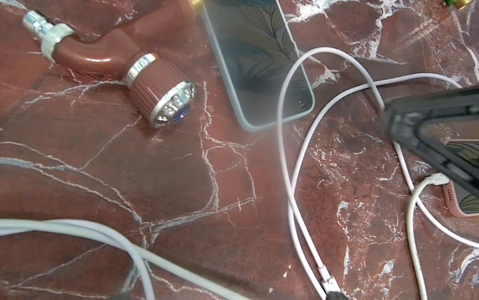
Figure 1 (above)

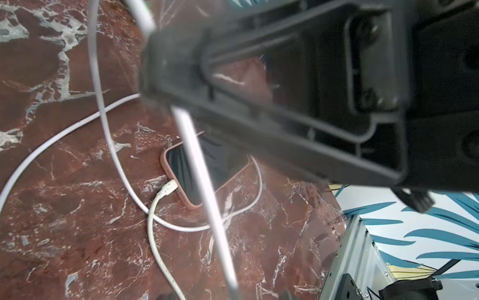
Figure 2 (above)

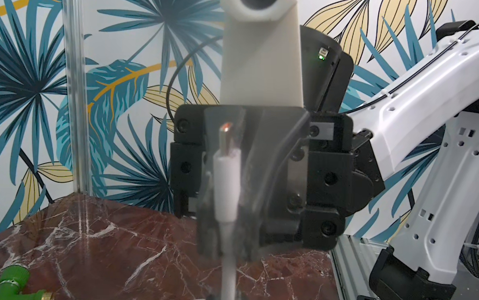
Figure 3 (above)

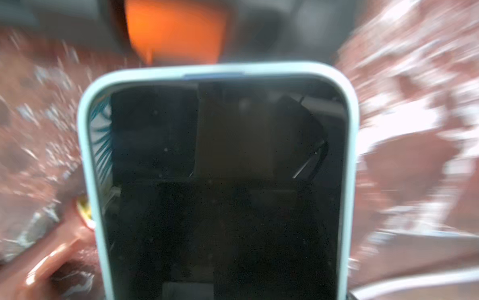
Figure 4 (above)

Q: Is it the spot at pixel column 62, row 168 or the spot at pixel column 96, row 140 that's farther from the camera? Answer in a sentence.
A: In terms of distance to the camera, between the spot at pixel column 62, row 168 and the spot at pixel column 96, row 140 the larger belongs to the spot at pixel column 62, row 168.
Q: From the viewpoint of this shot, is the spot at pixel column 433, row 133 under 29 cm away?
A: Yes
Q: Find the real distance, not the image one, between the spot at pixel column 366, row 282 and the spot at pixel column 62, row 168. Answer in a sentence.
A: Taking depth into account, the spot at pixel column 366, row 282 and the spot at pixel column 62, row 168 are 21.0 cm apart.
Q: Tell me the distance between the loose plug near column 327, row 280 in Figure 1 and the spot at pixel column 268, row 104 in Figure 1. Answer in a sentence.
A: A string stretched from the loose plug near column 327, row 280 in Figure 1 to the spot at pixel column 268, row 104 in Figure 1 would measure 13.5 cm.
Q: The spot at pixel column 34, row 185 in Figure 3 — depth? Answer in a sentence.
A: The estimated depth of the spot at pixel column 34, row 185 in Figure 3 from the camera is 65.9 cm.
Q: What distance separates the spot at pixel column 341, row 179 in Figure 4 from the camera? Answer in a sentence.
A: The spot at pixel column 341, row 179 in Figure 4 lies at roughly 8.4 cm from the camera.
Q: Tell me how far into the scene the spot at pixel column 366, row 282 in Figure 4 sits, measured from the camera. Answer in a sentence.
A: The depth of the spot at pixel column 366, row 282 in Figure 4 is 19.2 cm.
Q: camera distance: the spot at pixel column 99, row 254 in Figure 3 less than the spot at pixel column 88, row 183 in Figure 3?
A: Yes
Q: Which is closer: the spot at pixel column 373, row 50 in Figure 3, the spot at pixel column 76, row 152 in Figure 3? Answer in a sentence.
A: Between the spot at pixel column 373, row 50 in Figure 3 and the spot at pixel column 76, row 152 in Figure 3, the one closer to the camera is the spot at pixel column 373, row 50 in Figure 3.
